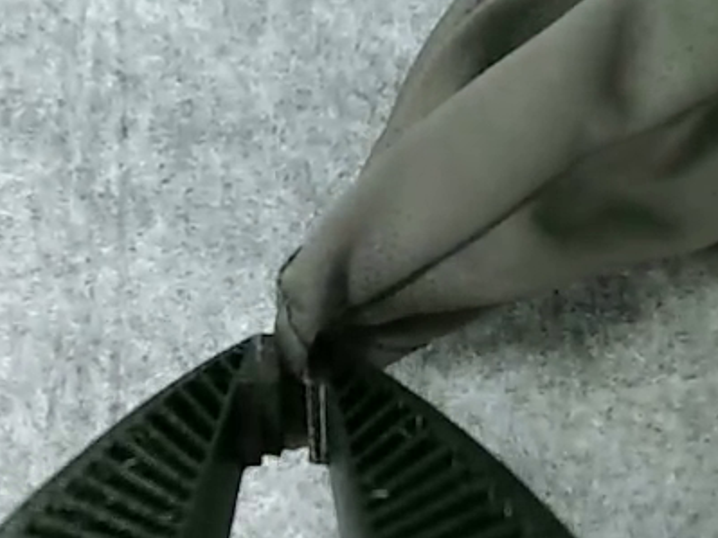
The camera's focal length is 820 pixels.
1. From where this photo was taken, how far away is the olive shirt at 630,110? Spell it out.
One hundred eighteen millimetres.
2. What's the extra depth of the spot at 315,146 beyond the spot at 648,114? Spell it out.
Twenty-seven millimetres.
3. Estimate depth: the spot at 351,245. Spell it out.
One hundred twenty-five millimetres.
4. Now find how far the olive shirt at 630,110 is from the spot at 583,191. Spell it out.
Fourteen millimetres.
